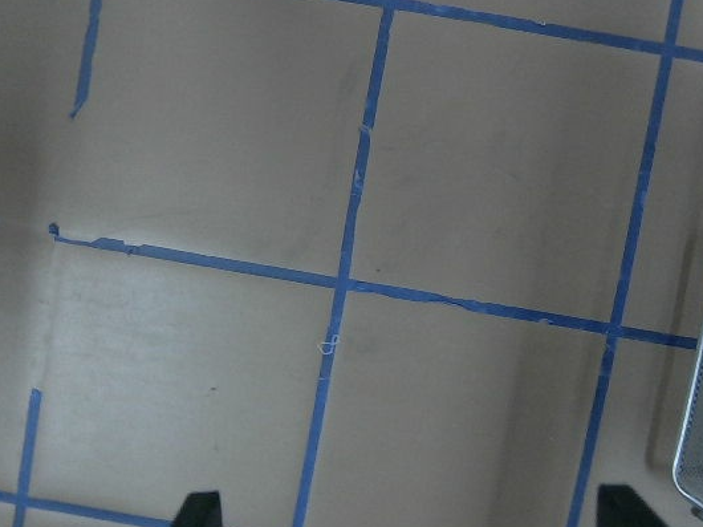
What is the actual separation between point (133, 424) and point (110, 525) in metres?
0.094

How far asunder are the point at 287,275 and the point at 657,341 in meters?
0.324

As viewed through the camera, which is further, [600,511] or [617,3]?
[617,3]

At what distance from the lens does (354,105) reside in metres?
0.525

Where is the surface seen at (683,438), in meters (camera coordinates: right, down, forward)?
(0.282, 0.149, 0.516)

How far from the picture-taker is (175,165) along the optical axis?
531mm

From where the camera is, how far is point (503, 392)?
53.2 cm

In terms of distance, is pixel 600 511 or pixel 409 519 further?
pixel 409 519

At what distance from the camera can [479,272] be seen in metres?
0.528

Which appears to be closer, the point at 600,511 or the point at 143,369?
the point at 600,511

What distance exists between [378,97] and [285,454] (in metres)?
0.318

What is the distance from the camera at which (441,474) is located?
536 mm

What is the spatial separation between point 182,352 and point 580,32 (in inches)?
17.08

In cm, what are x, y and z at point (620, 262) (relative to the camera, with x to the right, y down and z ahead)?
(23.0, -0.1, 52.5)

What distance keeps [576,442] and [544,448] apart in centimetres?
2.8

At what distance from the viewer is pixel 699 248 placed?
52.3 centimetres

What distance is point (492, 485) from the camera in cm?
53.5

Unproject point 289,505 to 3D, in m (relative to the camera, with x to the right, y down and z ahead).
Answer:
(-0.054, 0.213, 0.539)

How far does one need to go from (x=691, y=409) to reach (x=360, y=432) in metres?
0.283

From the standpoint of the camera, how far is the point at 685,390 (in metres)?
0.528

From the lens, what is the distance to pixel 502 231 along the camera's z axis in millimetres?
526
